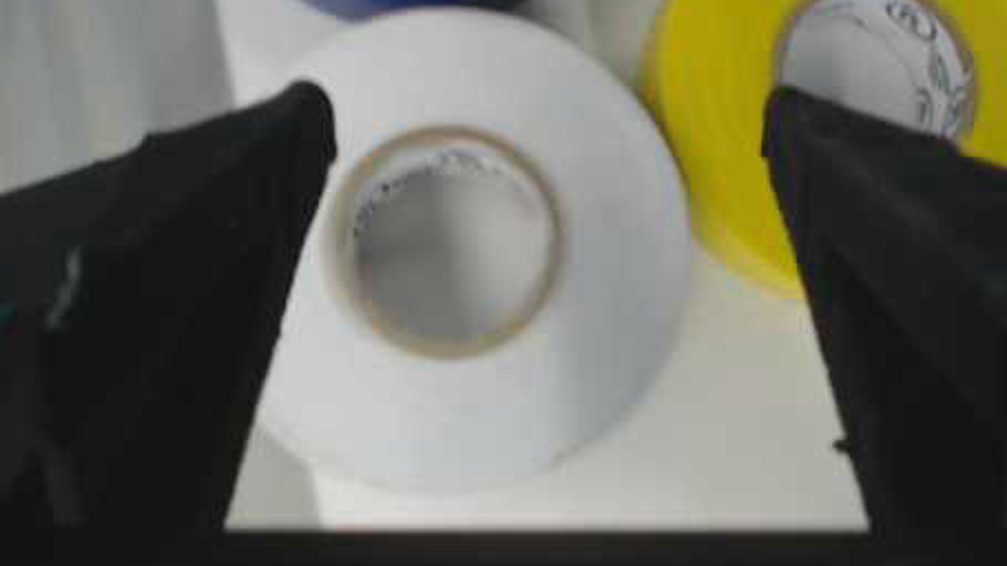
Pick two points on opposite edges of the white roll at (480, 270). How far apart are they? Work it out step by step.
Physical size ≈ 7.4 cm
Edges: (459, 492), (506, 17)
Size in pixels = √((506 - 459)² + (492 - 17)²) = 477 px
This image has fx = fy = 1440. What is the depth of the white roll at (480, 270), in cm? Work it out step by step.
Depth = focal length × physical size / size in pixels = 1440 × 7.4 / 477 = 22.3 cm
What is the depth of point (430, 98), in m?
0.230
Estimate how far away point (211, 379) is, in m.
0.125
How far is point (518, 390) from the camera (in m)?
0.220
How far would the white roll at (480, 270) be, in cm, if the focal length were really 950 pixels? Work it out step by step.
Depth = focal length × physical size / size in pixels = 950 × 7.4 / 477 = 14.7 cm
